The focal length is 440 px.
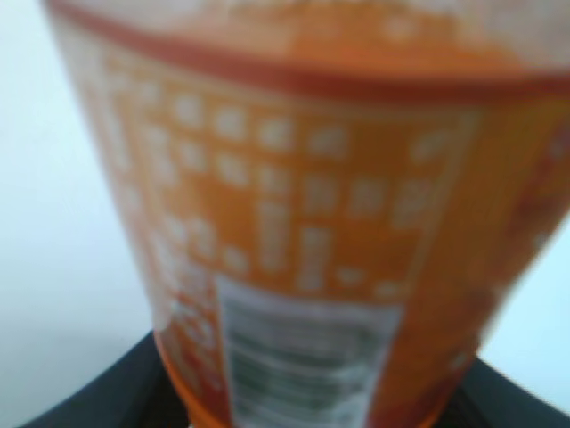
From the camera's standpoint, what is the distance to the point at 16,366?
0.535 ft

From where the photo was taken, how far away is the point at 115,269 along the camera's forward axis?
0.667 feet

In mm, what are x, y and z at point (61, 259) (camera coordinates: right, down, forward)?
(-104, 28, 205)

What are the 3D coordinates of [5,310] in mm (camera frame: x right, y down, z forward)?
(-113, 45, 180)

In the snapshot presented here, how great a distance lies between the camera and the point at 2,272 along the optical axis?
194 mm

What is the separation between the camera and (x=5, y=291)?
0.19m

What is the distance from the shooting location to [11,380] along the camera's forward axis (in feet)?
0.52

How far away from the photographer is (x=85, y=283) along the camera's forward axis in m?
0.20

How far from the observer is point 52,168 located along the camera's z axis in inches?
9.81

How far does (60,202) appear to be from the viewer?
233 mm

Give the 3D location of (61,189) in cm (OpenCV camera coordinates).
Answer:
(-12.1, -0.5, 23.9)

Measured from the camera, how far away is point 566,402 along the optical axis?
16.7 cm
